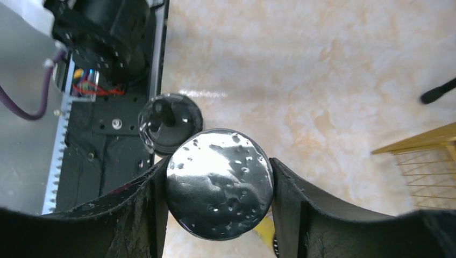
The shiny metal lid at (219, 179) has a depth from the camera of 0.119 m.
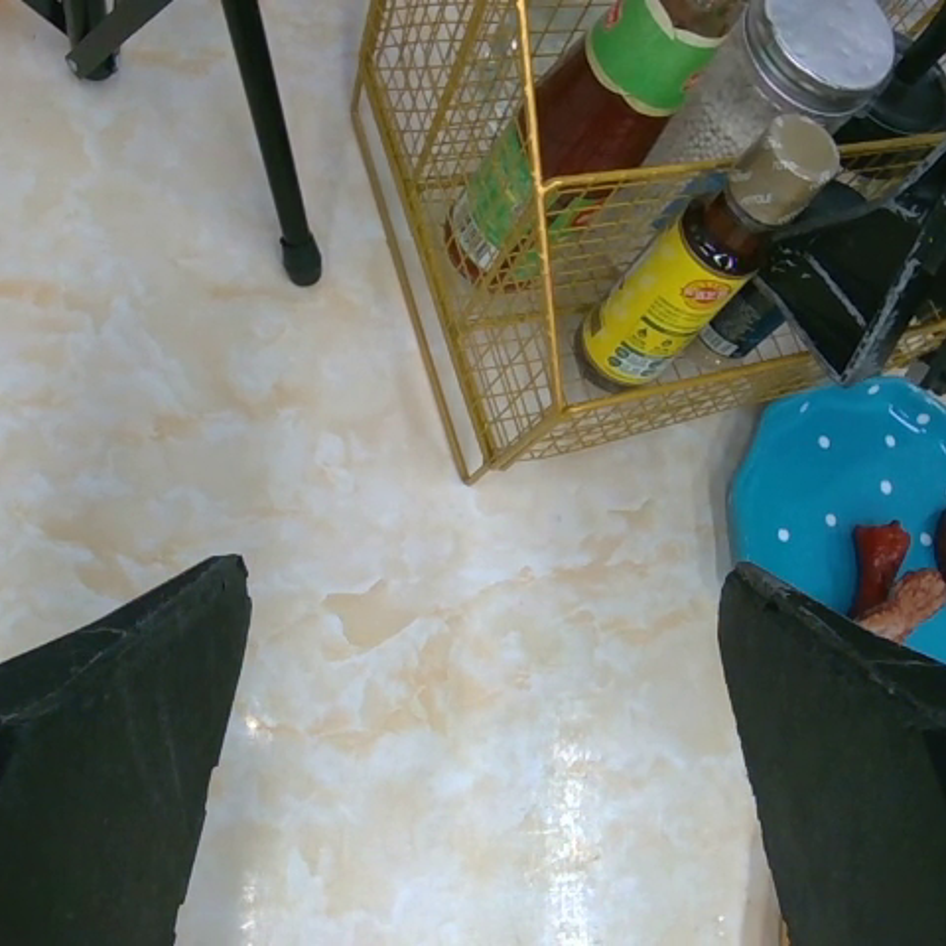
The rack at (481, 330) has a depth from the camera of 0.436 m.
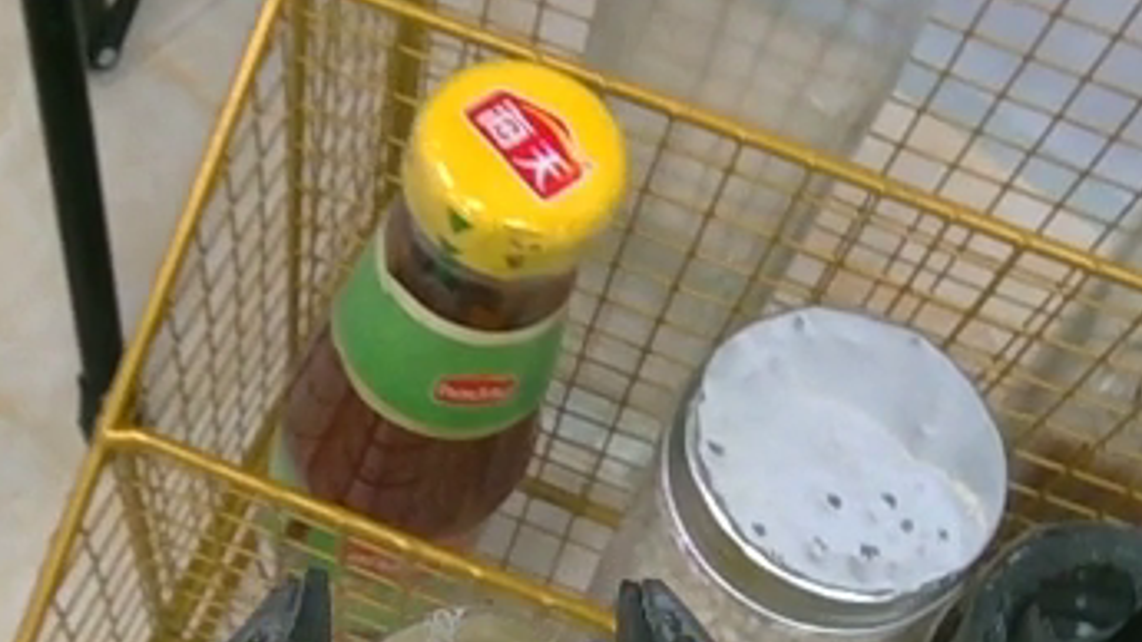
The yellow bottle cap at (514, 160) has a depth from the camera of 0.209 m.
